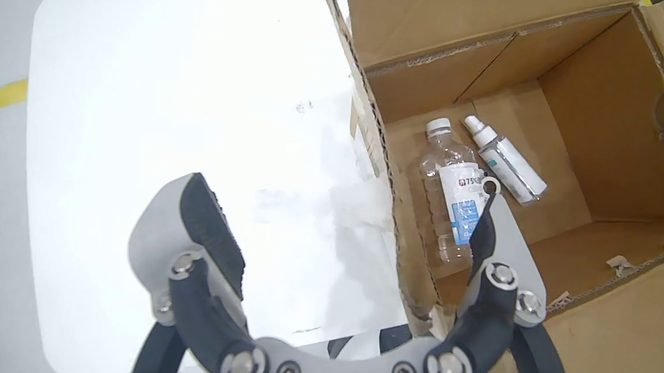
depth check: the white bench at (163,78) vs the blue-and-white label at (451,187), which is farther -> The white bench, by depth.
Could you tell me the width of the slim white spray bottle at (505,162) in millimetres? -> Probably around 40 mm.
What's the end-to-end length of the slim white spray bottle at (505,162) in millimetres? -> Roughly 139 mm.
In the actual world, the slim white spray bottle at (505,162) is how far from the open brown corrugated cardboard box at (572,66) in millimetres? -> Roughly 155 mm.
